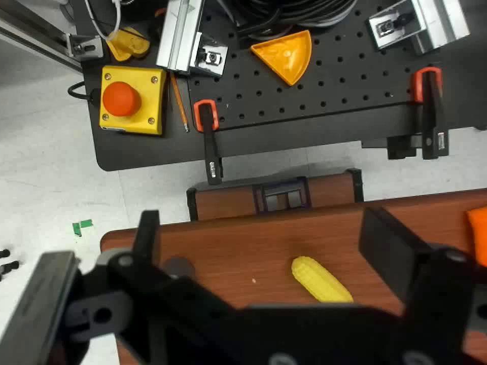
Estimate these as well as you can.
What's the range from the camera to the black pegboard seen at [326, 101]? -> 0.467 m
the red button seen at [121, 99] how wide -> 0.042 m
